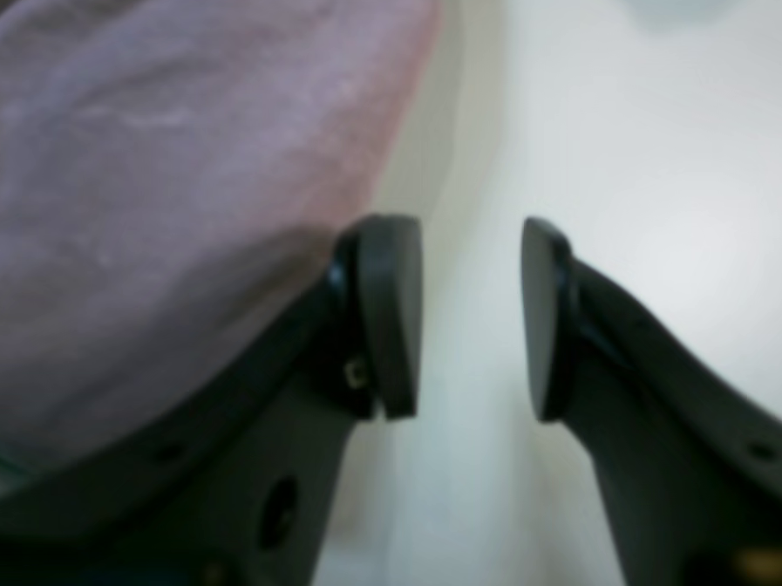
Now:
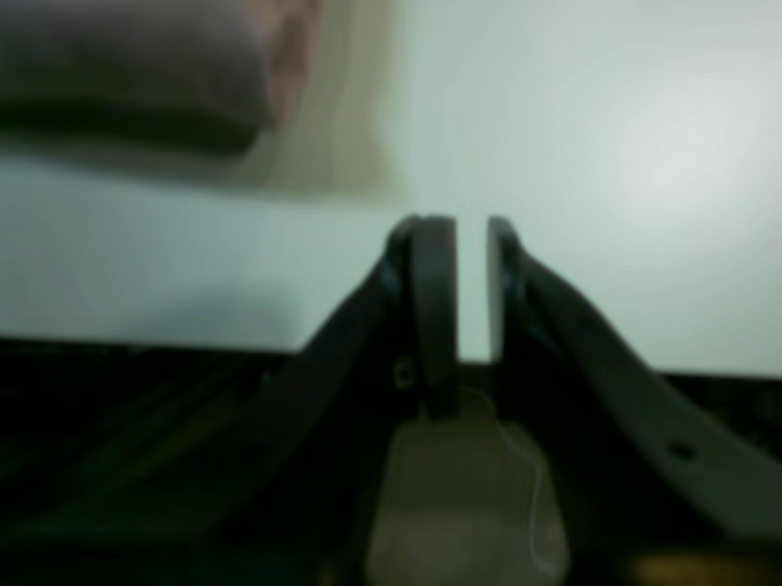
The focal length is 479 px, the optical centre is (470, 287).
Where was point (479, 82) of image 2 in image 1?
[440, 379]
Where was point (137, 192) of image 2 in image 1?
hidden
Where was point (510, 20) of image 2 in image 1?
[477, 320]
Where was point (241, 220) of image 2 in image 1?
hidden
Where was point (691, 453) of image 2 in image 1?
on the gripper
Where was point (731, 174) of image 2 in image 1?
hidden
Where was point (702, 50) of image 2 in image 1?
hidden
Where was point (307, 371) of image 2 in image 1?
on the gripper
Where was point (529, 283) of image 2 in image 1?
on the gripper
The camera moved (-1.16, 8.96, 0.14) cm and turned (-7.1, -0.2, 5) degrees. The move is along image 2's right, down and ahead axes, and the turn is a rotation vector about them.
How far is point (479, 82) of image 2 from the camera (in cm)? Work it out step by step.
In image 1: (440, 379)
Lens distortion: small
With the camera's turn undone = (440, 379) rotated by (7.1, 0.2, -5) degrees = (448, 321)
Shift in y = 321 − 82 = 239 px
Pixels from centre = 321 − 287 = 34 px
Depth = (focal length × move down − pixels from centre × move ahead) / shift = (479 × 8.96 − 34 × 0.14) / 239 = (4291.84 − 4.76) / 239 = 4287.08 / 239 = 17.9 cm
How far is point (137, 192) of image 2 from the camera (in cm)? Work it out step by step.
In image 1: hidden, so can't triangulate
Depth by eye ≈ 16.5 cm
